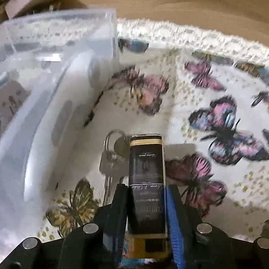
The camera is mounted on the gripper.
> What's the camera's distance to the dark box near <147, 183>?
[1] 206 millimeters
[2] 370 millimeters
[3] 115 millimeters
[3] 115 millimeters
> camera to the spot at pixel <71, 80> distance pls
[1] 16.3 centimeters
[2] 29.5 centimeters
[1] 16.3 centimeters
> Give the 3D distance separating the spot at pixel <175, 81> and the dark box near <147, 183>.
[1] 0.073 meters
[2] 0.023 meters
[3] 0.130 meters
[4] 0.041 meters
[3] 0.130 meters
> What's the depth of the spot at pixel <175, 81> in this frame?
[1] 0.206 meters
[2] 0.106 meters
[1] 0.206 meters
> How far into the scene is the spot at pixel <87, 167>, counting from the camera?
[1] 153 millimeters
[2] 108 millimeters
[1] 153 millimeters
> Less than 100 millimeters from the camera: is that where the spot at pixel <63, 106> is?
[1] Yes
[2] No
[2] No
